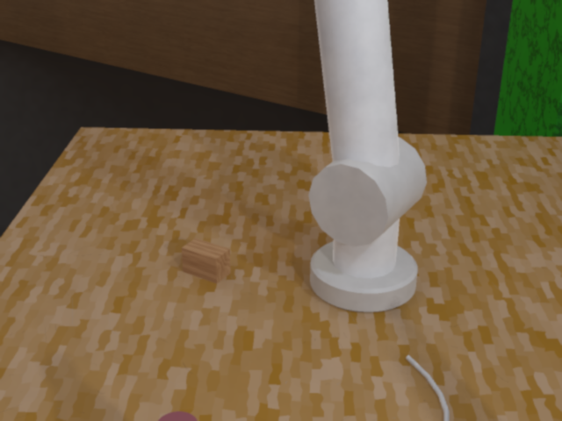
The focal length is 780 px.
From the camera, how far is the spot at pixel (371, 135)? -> Roughly 90.9 centimetres from the viewpoint.
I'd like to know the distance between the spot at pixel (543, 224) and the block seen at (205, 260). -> Best guess: 53.0 centimetres.
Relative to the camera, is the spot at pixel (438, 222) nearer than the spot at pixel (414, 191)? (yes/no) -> No.
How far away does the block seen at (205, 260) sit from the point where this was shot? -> Somewhere near 103.2 centimetres.
